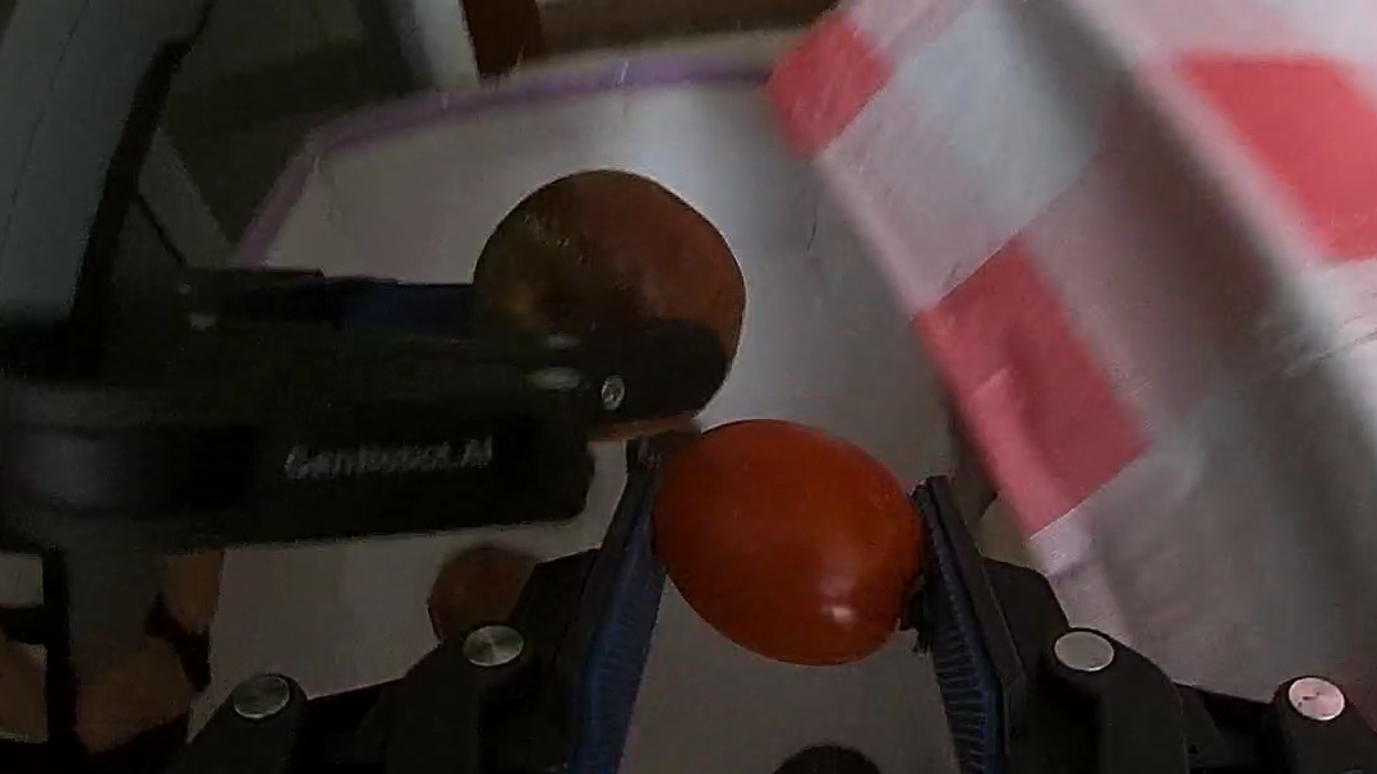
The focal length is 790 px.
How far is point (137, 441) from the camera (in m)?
0.07
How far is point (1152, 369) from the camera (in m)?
0.14
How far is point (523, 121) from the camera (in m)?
0.35
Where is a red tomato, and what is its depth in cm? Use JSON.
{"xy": [791, 542], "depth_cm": 10.0}
